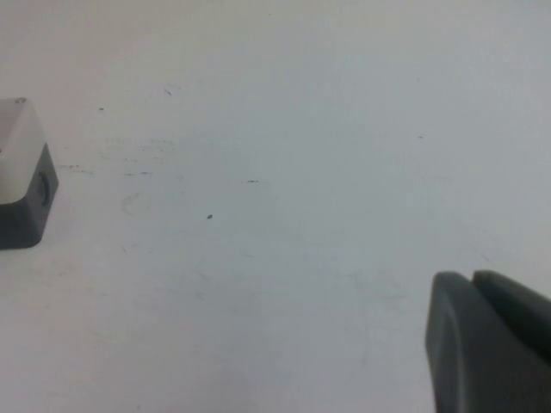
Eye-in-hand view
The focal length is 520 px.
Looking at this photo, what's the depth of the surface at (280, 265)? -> Its depth is about 30 cm.
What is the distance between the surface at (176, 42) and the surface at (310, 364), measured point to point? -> roughly 39 cm
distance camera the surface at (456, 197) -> Roughly 34 cm from the viewpoint.
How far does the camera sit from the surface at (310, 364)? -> Approximately 25 cm.
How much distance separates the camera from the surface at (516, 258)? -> It's roughly 30 cm from the lens.
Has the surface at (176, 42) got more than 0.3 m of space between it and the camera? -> Yes
